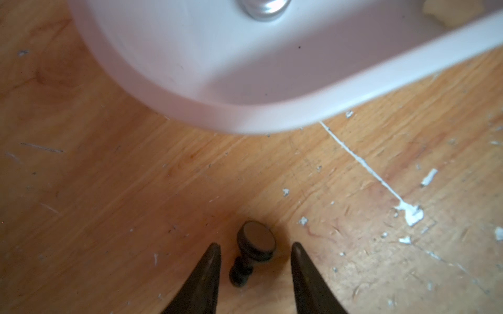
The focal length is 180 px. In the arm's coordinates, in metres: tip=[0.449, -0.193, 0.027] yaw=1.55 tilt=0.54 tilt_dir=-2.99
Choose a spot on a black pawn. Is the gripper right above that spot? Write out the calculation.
Black pawn: at (253, 253)
Going straight down, the gripper lands at: (254, 251)
Gap right in the image ≈ 0.001 m
Gap up in the image ≈ 0.004 m
Image right, in the arm's axes = (cos(yaw), sin(yaw)) = (cos(1.55), sin(1.55)) = (0.021, 1.000)
Image up, in the arm's axes = (-sin(yaw), cos(yaw)) = (-1.000, 0.021)
Move = gap right × image right + gap up × image up = 0.001 × (0.021, 1.000) + 0.004 × (-1.000, 0.021) = (-0.004, 0.001) m
New position = tip + move = (0.449, -0.193) + (-0.004, 0.001) = (0.445, -0.192) m
Length of the move = √((-0.004)² + 0.001²) = 0.004 m
Lined up (within 0.02 m)? 0.004 < 0.02, so yes
